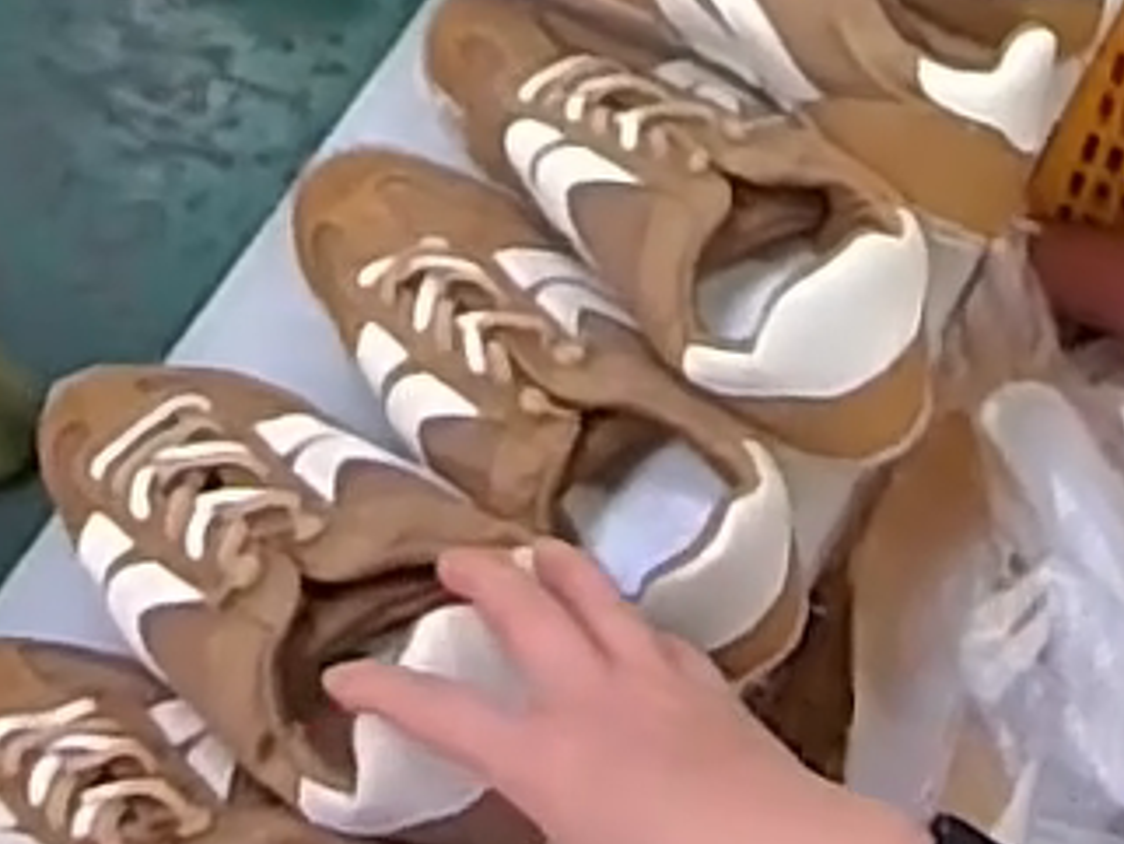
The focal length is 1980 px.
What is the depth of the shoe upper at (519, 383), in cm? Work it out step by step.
Opposite edges: (306, 170), (793, 647)
Real span ~ 23.6 cm
Span in the image = sqrt((793 - 306)**2 + (647 - 170)**2) = 682 px
Distance from the camera = focal length * real span / span in the image = 1980 * 23.6 / 682 = 68.5 cm
